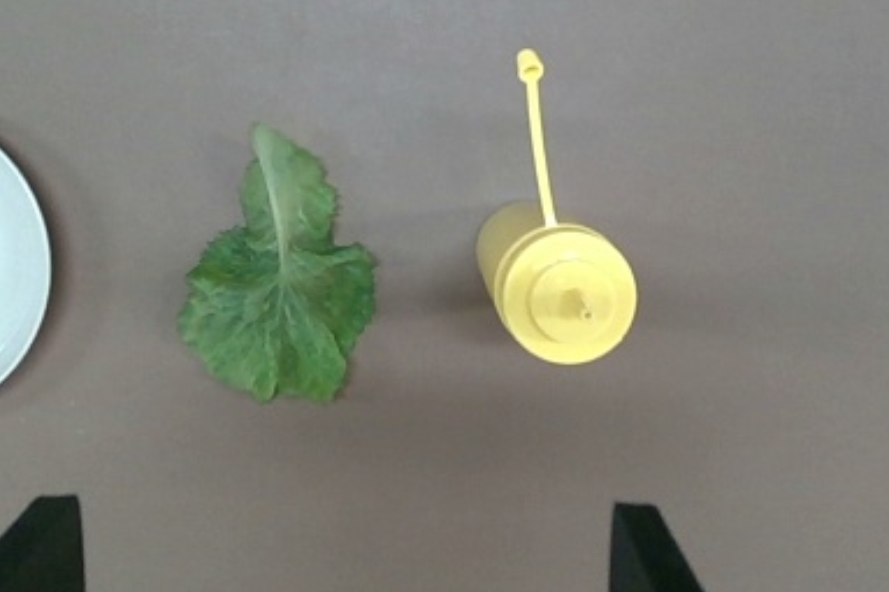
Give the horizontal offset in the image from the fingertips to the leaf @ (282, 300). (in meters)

0.067 to the left

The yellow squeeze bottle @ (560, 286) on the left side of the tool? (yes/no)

No

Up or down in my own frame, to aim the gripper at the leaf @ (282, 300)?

down

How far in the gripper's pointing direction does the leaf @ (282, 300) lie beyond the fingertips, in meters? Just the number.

0.389

